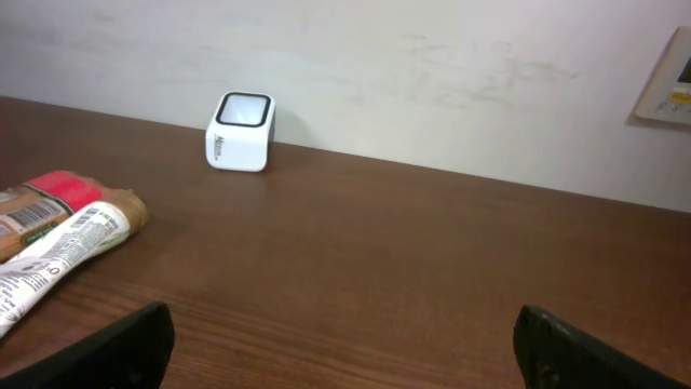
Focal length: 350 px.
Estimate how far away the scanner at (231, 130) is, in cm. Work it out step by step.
Physical size ≈ 9.4 cm
Opposite edges: (207, 127), (271, 135)
Size in pixels = √((271 - 207)² + (135 - 127)²) = 64 px
Depth = focal length · physical size / size in pixels = 350 · 9.4 / 64 = 51.4 cm
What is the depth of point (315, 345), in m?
0.28
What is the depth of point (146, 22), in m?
0.59
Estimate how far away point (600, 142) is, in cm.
55.8
